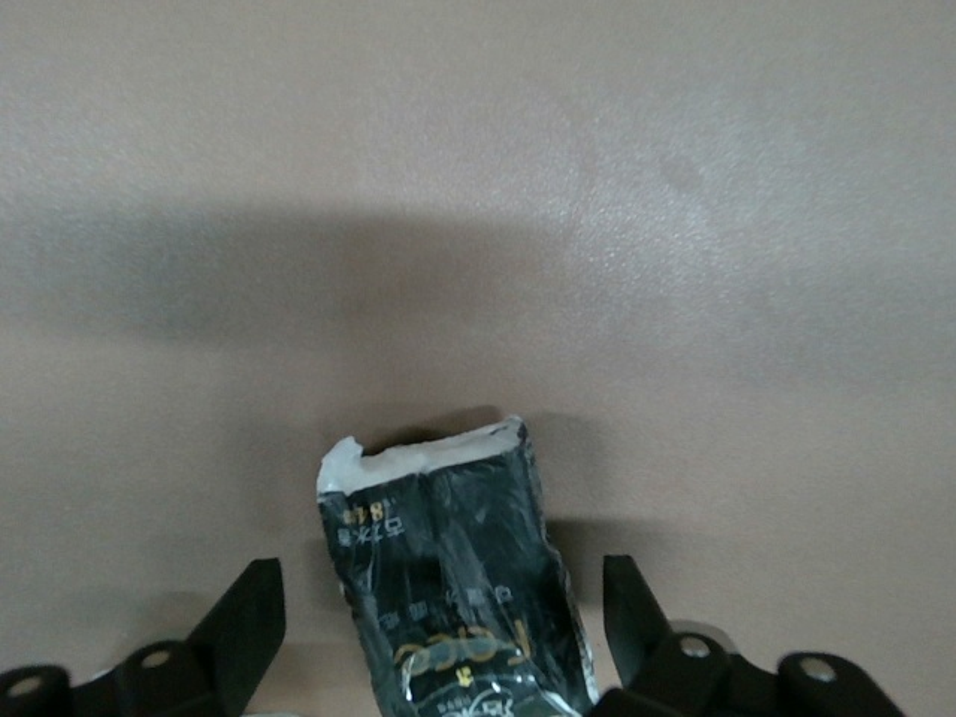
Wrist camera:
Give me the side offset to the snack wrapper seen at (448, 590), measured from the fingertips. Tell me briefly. 0.3 cm to the right or so.
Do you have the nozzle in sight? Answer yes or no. no
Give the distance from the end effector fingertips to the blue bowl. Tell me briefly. I can't spot any blue bowl.
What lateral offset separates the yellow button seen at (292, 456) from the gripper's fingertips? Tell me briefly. I can't tell, because I don't see any yellow button.
